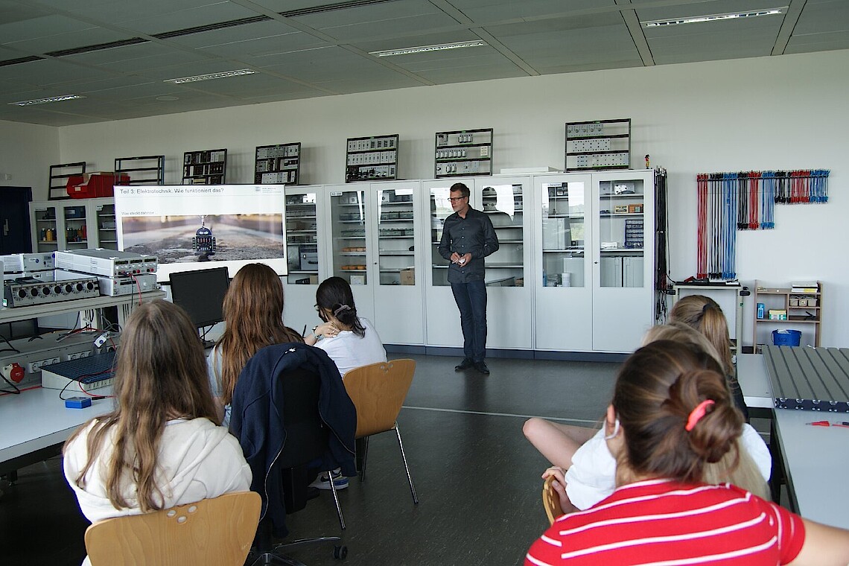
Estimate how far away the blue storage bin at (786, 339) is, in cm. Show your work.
Edge pixels: (772, 337), (801, 337)
Real span ≈ 26.5 cm
Span in the image = 801 - 772 = 29 px
Focal length ≈ 710 px
Distance from the camera = focal length · real span / span in the image = 710 · 26.5 / 29 = 648.8 cm
